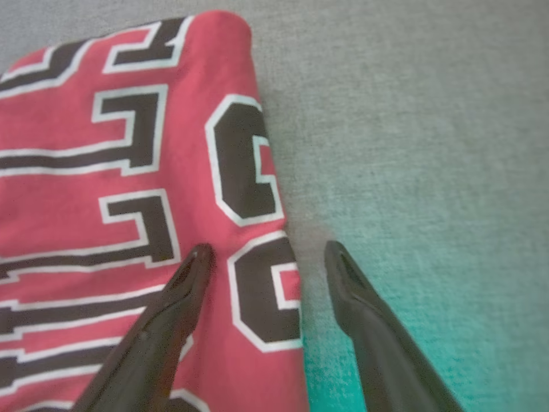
What is the distance between the camera and the surface at (325, 153)?

around 11.2 centimetres

What is the distance between the camera and the surface at (180, 218)?

around 9.7 centimetres

What is the distance between the camera and the surface at (194, 86)?

around 9.4 centimetres

What is the distance between the camera and the surface at (239, 111)?

around 9.4 centimetres

What is the distance between the camera and the surface at (31, 280)?

around 9.1 centimetres

